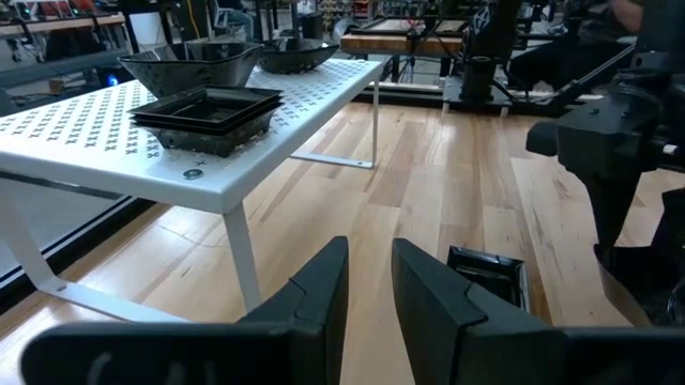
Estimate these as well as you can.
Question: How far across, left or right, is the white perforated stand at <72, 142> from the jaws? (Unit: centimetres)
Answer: 18 left

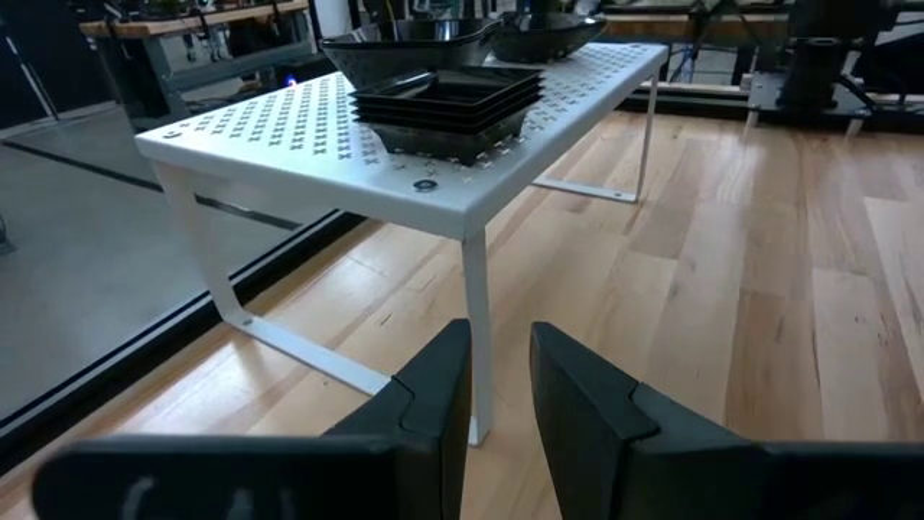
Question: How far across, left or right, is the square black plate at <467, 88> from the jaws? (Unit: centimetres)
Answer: 1 left

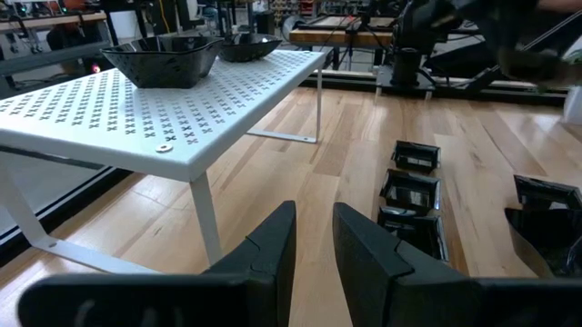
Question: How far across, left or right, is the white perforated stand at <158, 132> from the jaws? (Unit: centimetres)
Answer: 10 left

